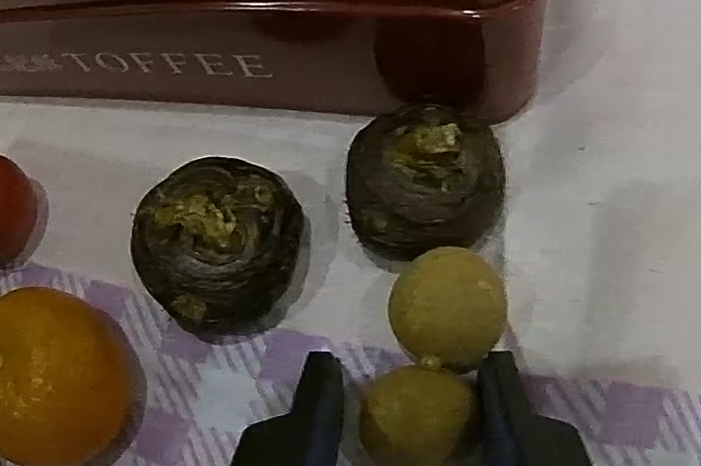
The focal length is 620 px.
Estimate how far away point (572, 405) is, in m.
0.123
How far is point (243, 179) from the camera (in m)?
0.128
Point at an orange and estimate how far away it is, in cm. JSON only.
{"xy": [46, 373], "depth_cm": 10.9}
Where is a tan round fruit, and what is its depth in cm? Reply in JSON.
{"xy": [447, 301], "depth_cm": 11.3}
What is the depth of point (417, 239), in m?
0.125
